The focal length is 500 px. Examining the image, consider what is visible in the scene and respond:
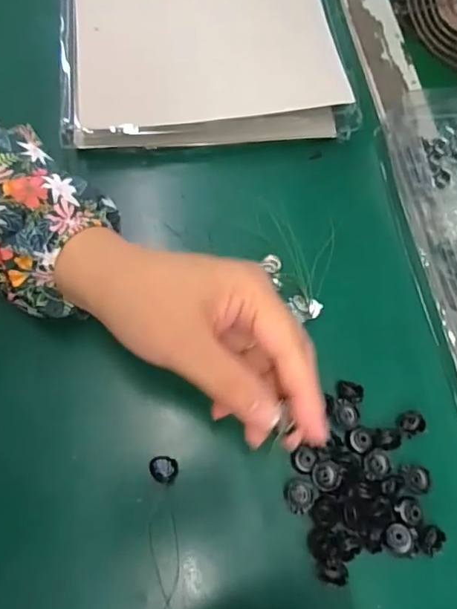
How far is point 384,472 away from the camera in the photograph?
0.964 feet

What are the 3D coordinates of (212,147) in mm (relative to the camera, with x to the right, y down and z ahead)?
(-12, -115, 357)

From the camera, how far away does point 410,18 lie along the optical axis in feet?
1.374

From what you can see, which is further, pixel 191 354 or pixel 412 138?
pixel 412 138

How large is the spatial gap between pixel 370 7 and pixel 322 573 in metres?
0.427

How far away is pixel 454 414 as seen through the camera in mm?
312

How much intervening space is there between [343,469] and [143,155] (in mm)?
248

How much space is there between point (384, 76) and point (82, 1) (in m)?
0.253

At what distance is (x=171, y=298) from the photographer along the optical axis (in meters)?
0.221

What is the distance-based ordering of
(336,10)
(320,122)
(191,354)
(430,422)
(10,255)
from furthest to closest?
(336,10) > (320,122) > (430,422) > (10,255) > (191,354)

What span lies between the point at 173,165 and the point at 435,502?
0.279 m

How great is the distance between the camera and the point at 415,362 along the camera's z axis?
322 millimetres

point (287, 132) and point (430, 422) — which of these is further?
point (287, 132)

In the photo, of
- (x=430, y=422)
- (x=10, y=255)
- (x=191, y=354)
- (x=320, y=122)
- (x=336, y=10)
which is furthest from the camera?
(x=336, y=10)

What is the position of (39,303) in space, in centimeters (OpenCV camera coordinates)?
(-9.9, -0.1, 25.6)

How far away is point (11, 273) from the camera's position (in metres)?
0.245

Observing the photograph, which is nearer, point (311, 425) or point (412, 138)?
point (311, 425)

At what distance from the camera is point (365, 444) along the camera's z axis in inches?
11.65

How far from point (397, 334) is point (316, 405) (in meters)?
0.128

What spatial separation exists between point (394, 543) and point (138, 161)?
0.955 feet

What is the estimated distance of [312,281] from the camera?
326mm

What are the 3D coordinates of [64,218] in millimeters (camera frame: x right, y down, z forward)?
(-82, -43, 244)

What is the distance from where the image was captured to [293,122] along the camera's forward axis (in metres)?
0.341
